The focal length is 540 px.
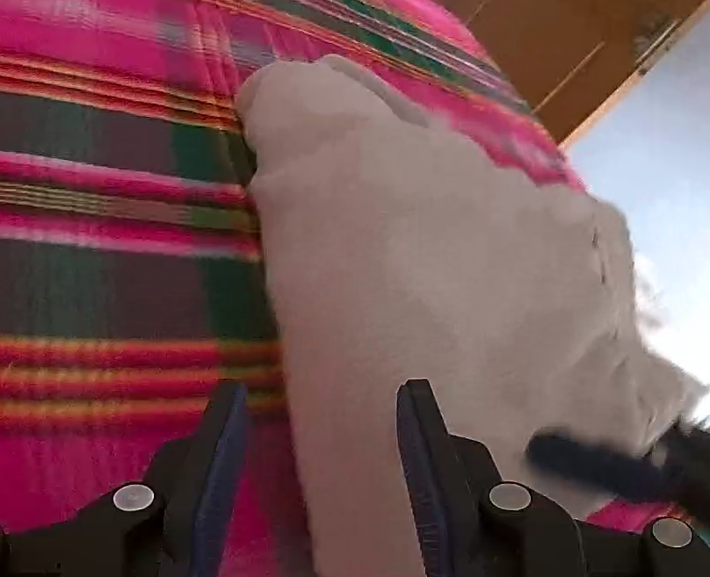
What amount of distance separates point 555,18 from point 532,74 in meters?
0.197

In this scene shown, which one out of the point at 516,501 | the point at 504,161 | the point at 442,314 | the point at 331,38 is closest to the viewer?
the point at 516,501

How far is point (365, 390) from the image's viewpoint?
159 mm

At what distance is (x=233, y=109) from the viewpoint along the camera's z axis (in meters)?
0.265

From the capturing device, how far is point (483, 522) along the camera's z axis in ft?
0.279

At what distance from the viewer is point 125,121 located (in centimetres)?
21.5

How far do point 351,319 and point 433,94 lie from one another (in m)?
0.335

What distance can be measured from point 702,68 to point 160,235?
1675 mm

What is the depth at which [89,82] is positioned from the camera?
21.3 centimetres

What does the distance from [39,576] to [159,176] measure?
176mm

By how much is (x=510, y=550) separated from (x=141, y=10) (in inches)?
12.38

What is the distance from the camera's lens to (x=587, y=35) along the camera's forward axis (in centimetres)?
133.1

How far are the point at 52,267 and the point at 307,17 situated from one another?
12.62 inches

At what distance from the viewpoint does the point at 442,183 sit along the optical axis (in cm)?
21.9

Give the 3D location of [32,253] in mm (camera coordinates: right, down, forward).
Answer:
(-106, -10, 157)

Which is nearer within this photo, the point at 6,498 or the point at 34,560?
the point at 34,560

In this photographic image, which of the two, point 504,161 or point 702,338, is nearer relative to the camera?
point 504,161

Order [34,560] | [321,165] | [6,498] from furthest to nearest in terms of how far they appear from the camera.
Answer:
[321,165] → [6,498] → [34,560]

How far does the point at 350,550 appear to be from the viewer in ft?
0.477

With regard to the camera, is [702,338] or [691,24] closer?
[691,24]

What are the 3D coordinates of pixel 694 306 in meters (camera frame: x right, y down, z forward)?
(0.999, 0.069, 1.372)

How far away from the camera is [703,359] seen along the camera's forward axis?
1351mm

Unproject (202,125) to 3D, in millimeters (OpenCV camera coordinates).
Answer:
(-73, -78, 244)
